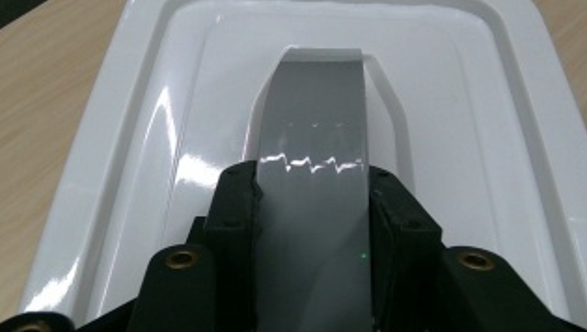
> Can you tell if the spot at pixel (x=435, y=280) is more than 0.18 meters away from the camera?
A. No
B. Yes
A
> Which is farther out, the spot at pixel (x=56, y=8) or the spot at pixel (x=191, y=273)?
A. the spot at pixel (x=191, y=273)
B. the spot at pixel (x=56, y=8)
B
> Give me the depth of the spot at pixel (x=12, y=275).
A. 0.854 meters
B. 0.243 meters
C. 0.369 meters
D. 0.562 meters
B
> Estimate the distance between the camera and the spot at pixel (x=502, y=282).
A. 0.227 meters
B. 0.067 meters
C. 0.123 meters
D. 0.419 meters
B
> dist the spot at pixel (x=386, y=308) to the spot at pixel (x=56, y=8)?
A. 0.408 meters
B. 0.762 meters
C. 1.425 meters
D. 0.218 meters
A
> Depth of the spot at pixel (x=354, y=273) from the viewer?
A. 0.181 meters
B. 0.086 meters
C. 0.041 meters
B
> distance from camera to the spot at pixel (x=386, y=308)?
A. 0.047 meters
B. 0.080 meters
B
